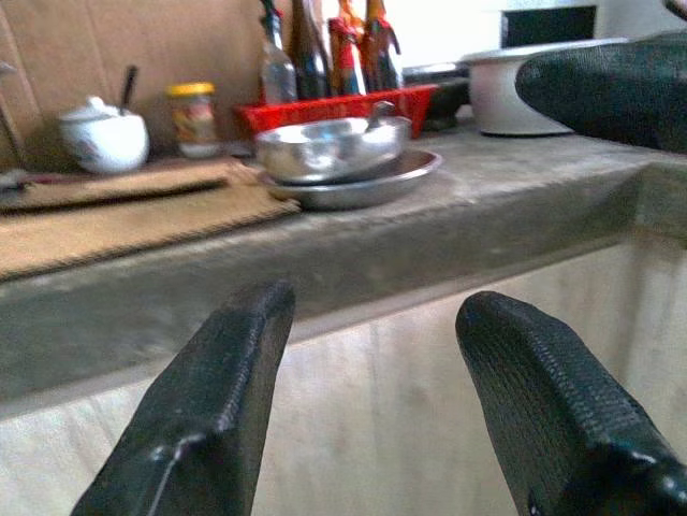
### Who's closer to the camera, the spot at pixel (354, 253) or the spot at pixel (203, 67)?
The spot at pixel (354, 253)

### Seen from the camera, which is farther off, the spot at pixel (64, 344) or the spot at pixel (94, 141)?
The spot at pixel (94, 141)

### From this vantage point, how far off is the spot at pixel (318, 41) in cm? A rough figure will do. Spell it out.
Sixty-seven centimetres

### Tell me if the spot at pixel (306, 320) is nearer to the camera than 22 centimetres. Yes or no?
No

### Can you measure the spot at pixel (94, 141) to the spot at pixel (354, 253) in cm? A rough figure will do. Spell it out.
Fifty centimetres

